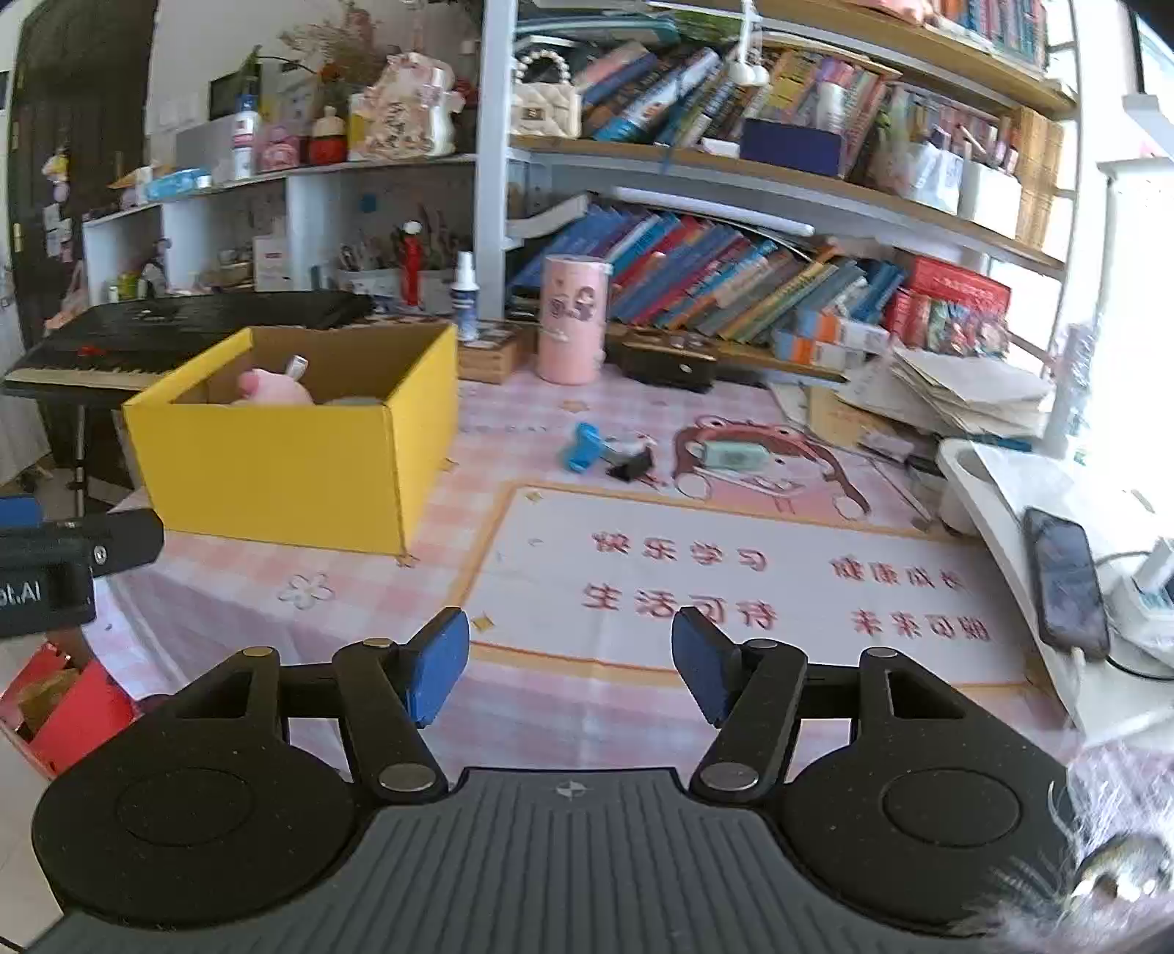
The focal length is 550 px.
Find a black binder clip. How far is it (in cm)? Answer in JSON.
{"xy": [632, 464], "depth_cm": 48.7}
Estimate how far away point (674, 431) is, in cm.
59.2
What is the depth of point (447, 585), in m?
0.36
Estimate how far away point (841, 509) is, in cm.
47.3
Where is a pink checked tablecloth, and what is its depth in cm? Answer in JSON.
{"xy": [221, 588], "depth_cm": 32.6}
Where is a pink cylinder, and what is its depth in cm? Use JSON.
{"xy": [573, 320], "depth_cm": 64.5}
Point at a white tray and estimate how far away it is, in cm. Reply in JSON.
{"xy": [991, 485], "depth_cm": 40.2}
